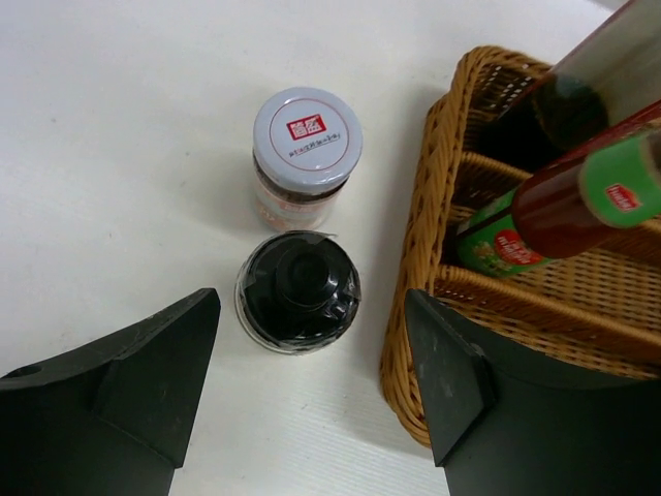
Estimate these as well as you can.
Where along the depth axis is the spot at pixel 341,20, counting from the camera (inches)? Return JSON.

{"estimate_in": 14.3}

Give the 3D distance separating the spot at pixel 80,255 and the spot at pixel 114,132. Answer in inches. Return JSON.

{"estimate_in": 3.8}

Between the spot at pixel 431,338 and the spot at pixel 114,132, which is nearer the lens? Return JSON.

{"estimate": "spot at pixel 431,338"}

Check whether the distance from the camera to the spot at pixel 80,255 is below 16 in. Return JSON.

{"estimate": true}

